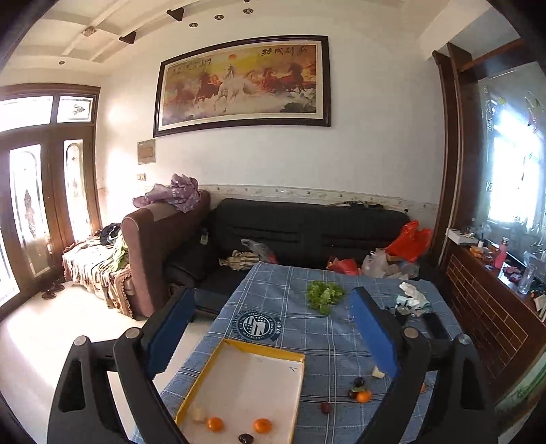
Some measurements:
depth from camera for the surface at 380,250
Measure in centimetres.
Maybe 137.7 cm.
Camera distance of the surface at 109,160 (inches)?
I'd estimate 85.8 in.
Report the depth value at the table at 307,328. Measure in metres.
Depth: 0.597 m.
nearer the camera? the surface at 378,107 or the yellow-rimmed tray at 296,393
It's the yellow-rimmed tray at 296,393.
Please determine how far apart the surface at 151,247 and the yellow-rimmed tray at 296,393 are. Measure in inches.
The distance is about 50.1 in.
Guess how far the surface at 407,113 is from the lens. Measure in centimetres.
Roughly 142.4 cm.
